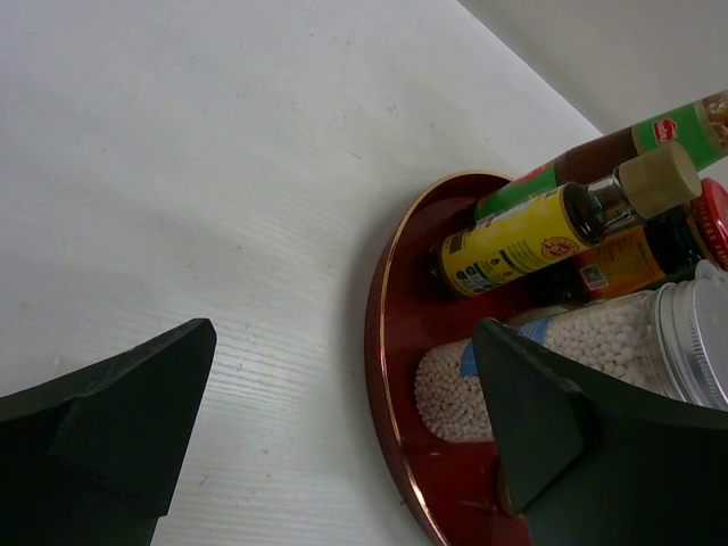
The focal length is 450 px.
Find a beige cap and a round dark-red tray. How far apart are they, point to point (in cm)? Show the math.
Beige cap: at (661, 179), depth ~ 19.6 cm
Round dark-red tray: at (446, 480), depth ~ 26.0 cm
Difference in the image plane ~ 18.3 cm
Depth difference = 26.0 - 19.6 = 6.4 cm
Distance = sqrt(difference in the image plane**2 + depth difference**2) = sqrt(18.3**2 + 6.4**2) = 19.4 cm
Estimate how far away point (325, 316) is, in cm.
24.9
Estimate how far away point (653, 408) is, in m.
0.071
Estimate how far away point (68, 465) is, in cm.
7.7
